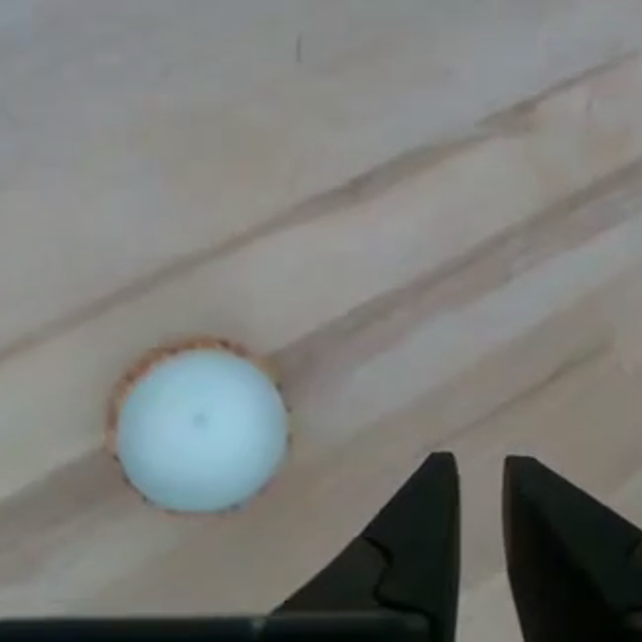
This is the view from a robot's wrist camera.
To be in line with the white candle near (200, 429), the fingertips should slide 8 centimetres to the left.
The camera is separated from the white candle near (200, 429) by 21 centimetres.
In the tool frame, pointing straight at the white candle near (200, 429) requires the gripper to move down.
